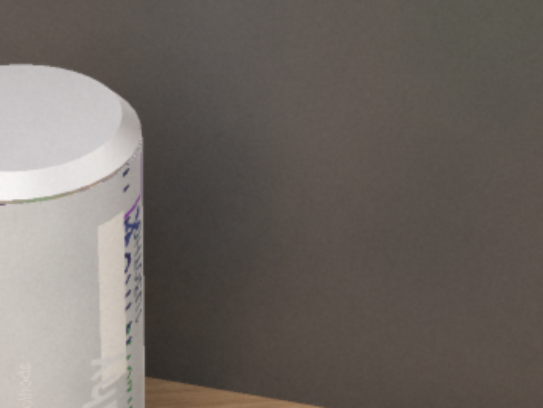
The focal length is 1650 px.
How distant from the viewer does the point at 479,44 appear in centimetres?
40.6

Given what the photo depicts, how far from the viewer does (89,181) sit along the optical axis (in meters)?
0.335

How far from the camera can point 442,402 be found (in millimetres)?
468

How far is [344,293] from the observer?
456mm

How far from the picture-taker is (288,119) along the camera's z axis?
0.430m

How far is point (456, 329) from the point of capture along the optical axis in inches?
17.86
